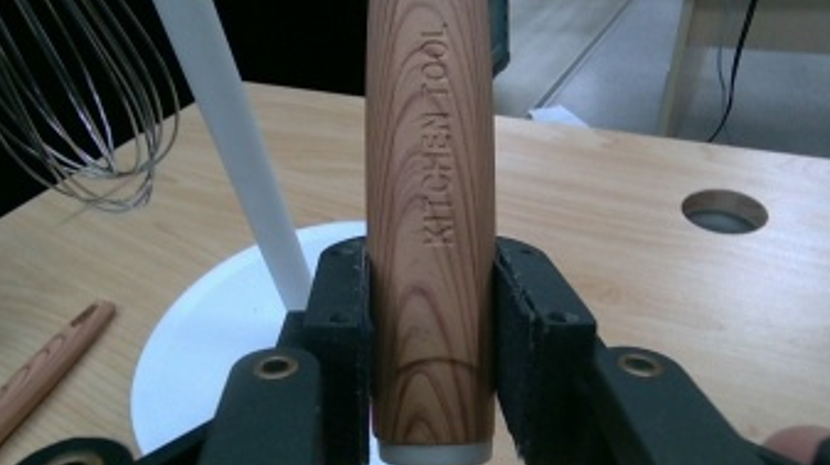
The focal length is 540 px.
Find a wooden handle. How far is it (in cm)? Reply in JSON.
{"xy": [429, 70], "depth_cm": 9.4}
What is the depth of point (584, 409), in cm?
7.5
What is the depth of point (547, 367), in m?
0.076
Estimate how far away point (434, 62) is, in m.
0.094
